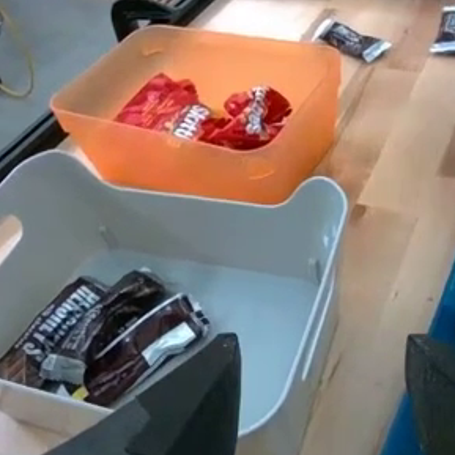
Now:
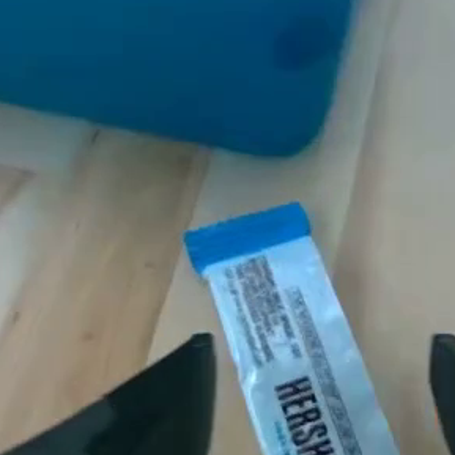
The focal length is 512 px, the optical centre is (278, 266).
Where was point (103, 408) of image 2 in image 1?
on the gripper
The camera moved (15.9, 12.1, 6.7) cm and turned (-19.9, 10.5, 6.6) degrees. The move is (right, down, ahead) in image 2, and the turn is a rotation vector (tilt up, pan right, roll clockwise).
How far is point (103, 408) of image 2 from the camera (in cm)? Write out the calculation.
In image 1: it moves with the camera, so can't triangulate
Depth ≈ 7.1 cm
